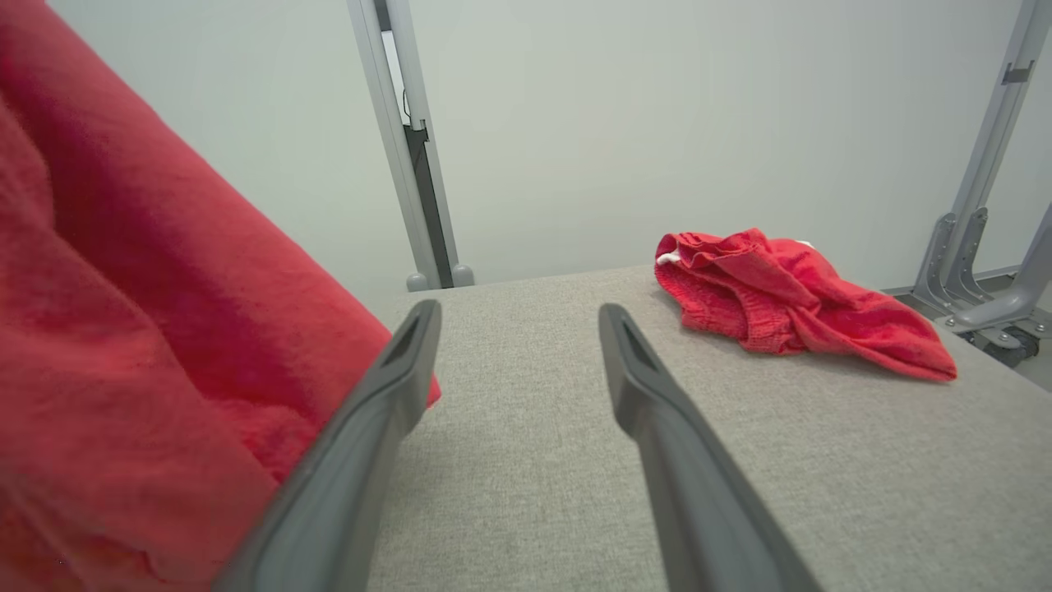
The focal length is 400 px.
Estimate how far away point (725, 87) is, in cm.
61.9
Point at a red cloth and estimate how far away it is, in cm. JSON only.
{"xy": [761, 293], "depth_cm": 25.5}
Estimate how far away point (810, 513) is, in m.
0.171
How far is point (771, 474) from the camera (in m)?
0.189
